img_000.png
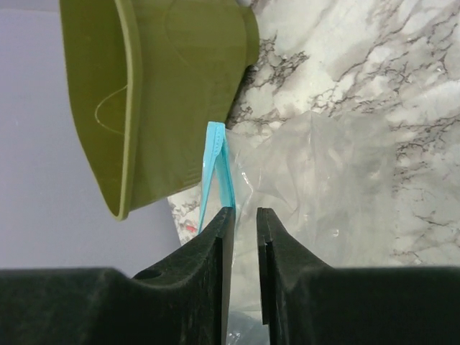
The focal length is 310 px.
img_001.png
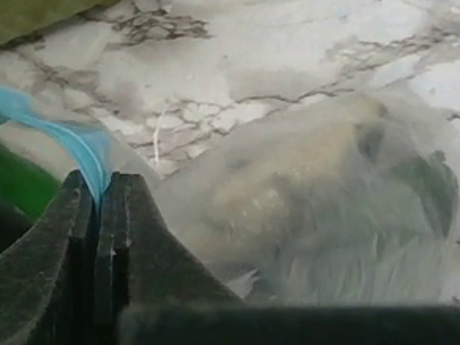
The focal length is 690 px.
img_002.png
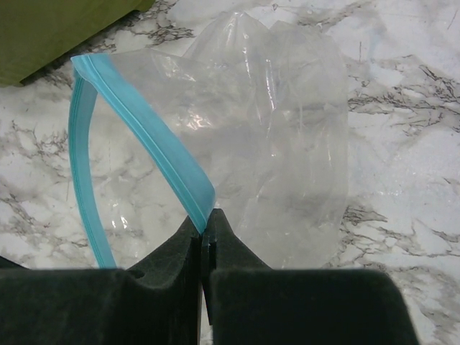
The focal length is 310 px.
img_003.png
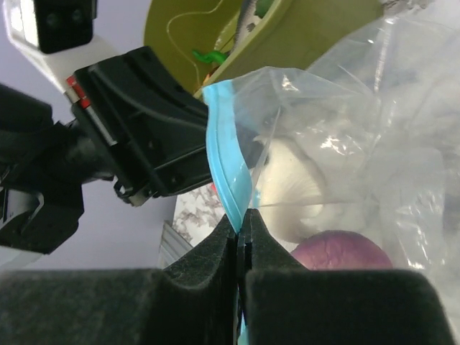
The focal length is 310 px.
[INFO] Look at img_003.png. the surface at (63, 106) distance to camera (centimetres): 67.9
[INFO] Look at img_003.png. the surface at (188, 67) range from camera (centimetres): 62.2
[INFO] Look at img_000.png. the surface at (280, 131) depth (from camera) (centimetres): 38.9
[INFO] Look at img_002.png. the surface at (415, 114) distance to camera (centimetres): 30.8
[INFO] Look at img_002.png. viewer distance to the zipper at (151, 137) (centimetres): 11.8
